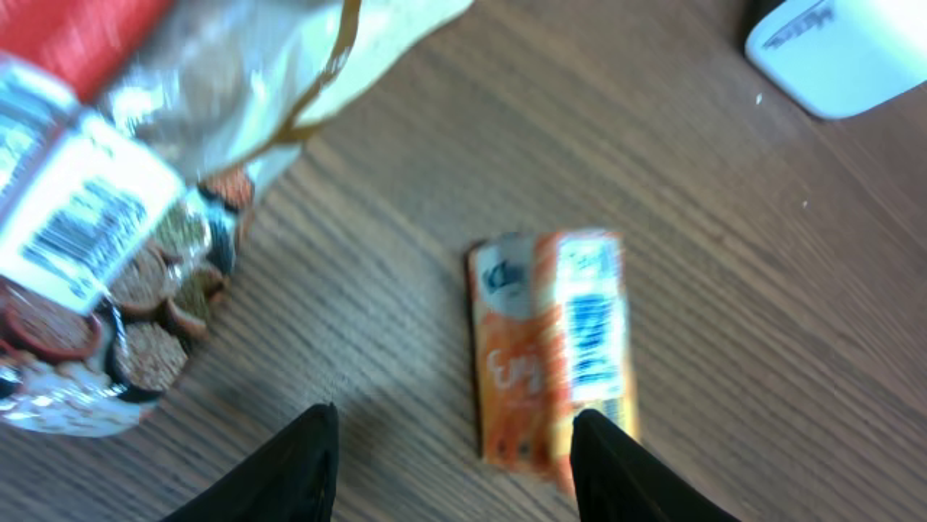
To bring the tool in line with the orange Kleenex tissue pack at (558, 321), nudge it right.
Measured along the approach axis, the fingertips are short of the orange Kleenex tissue pack at (558, 321) by four centimetres.
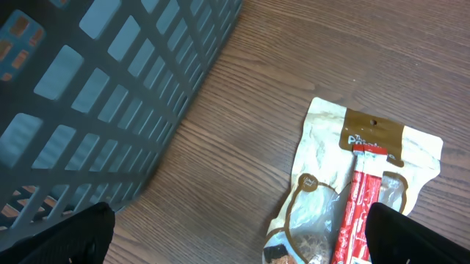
To bring the tool in line with the snack bag at (340, 127), nudge it right.
Measured along the approach axis, the fingertips are short of the red stick packet at (351, 251) by nine centimetres.
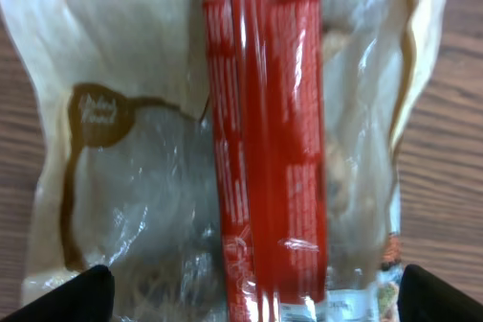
To bring the tool in line with the beige snack bag at (113, 54), nudge it left.
Measured along the approach axis, the fingertips are short of the beige snack bag at (113, 54) by four centimetres.
